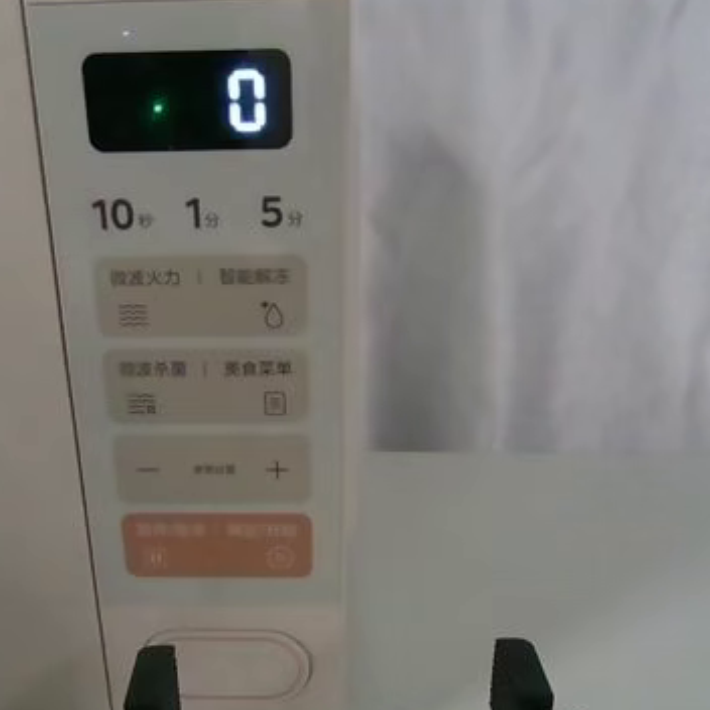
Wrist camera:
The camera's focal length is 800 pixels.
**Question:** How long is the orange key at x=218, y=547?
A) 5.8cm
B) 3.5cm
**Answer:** A) 5.8cm

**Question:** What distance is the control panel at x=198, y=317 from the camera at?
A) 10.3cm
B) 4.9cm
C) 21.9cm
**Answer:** C) 21.9cm

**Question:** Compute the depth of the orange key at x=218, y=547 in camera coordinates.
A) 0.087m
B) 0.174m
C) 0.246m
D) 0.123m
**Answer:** C) 0.246m

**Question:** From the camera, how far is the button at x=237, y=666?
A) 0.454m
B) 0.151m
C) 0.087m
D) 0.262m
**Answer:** D) 0.262m

